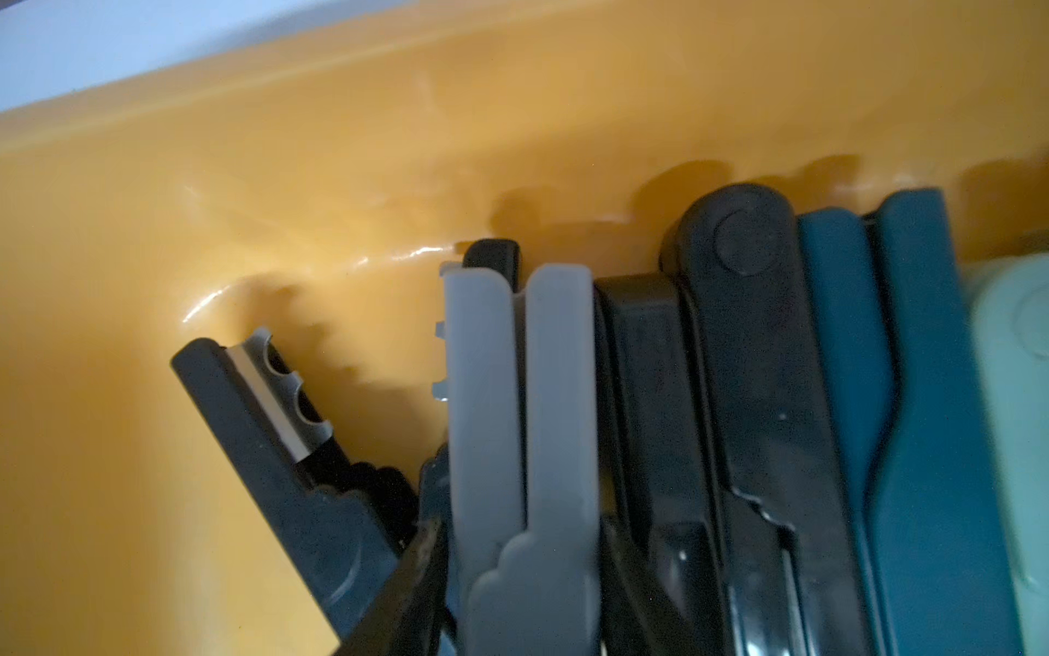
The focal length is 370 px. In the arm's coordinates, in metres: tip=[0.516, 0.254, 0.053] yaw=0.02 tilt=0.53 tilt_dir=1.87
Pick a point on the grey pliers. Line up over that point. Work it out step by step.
Grey pliers: pixel (561, 405)
Where the gripper would land: (524, 534)
Offset right in the picture ~ 0.011 m
Offset up in the picture ~ 0.033 m
Picture right, in the arm's axes = (cos(yaw), sin(yaw)) = (cos(0.02), sin(0.02)) = (1.000, 0.020)
Picture up, in the arm's axes = (-sin(yaw), cos(yaw)) = (-0.020, 1.000)
Move = offset right * picture right + offset up * picture up = 0.011 * (1.000, 0.020) + 0.033 * (-0.020, 1.000) = (0.010, 0.033) m
Goal = tip + move = (0.516, 0.254) + (0.010, 0.033) = (0.526, 0.287) m
Distance to move = sqrt(0.010**2 + 0.033**2) = 0.034 m
Already lined up (within 0.02 m)? 0.034 >= 0.02, so no
